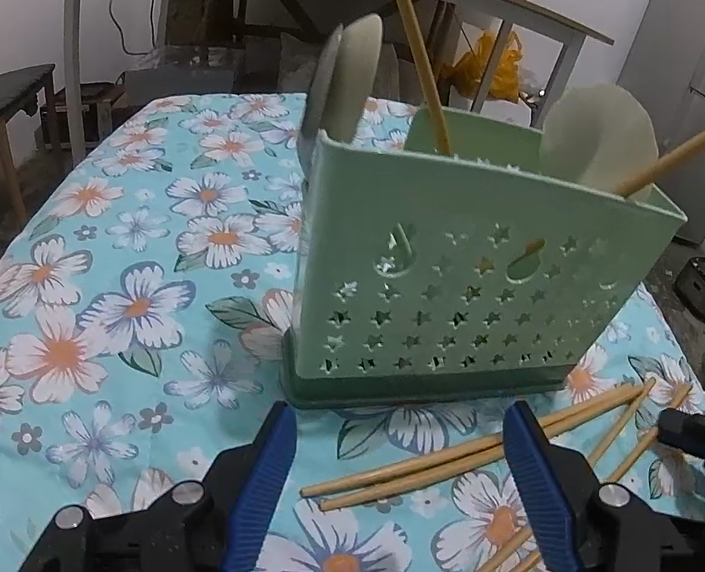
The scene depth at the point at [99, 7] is 129.6 cm.
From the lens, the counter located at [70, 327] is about 21.0 cm away.
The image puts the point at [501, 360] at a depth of 22.0 cm.
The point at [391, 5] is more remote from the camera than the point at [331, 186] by 126.5 cm.
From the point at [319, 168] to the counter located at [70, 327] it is 18.5 cm.
